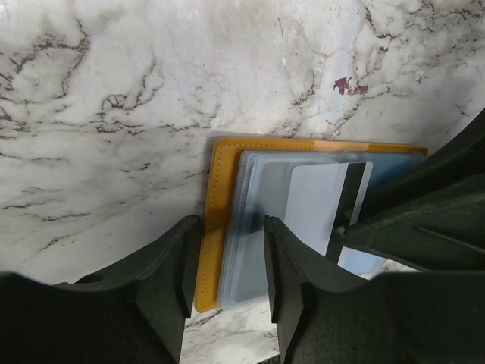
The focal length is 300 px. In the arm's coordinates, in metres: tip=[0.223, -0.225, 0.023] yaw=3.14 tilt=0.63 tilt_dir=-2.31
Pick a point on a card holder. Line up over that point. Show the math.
Card holder: pixel (254, 227)
Going straight down, the gripper lands at: (229, 221)
Error right in the picture: about 0.013 m
Error up in the picture: about -0.007 m
Picture right, in the arm's axes = (cos(yaw), sin(yaw)) = (cos(3.14), sin(3.14)) = (-1.000, 0.002)
Picture up, in the arm's axes = (-sin(yaw), cos(yaw)) = (-0.002, -1.000)
Move = error right * picture right + error up * picture up = 0.013 * (-1.000, 0.002) + (-0.007) * (-0.002, -1.000) = (-0.013, 0.007) m
New position = tip + move = (0.223, -0.225) + (-0.013, 0.007) = (0.210, -0.218) m
Length of the move = sqrt((-0.013)^2 + 0.007^2) = 0.015 m
Already lined up (within 0.02 m)? 0.015 < 0.02, so yes
